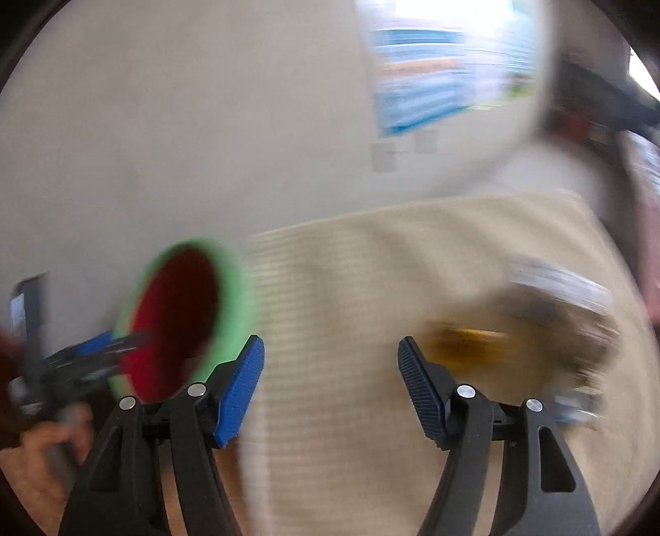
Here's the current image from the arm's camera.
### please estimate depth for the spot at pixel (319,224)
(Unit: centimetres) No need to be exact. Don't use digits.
Thirty-three centimetres.

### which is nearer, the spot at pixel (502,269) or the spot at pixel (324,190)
The spot at pixel (502,269).

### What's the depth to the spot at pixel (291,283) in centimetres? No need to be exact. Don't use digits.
Twenty-nine centimetres.

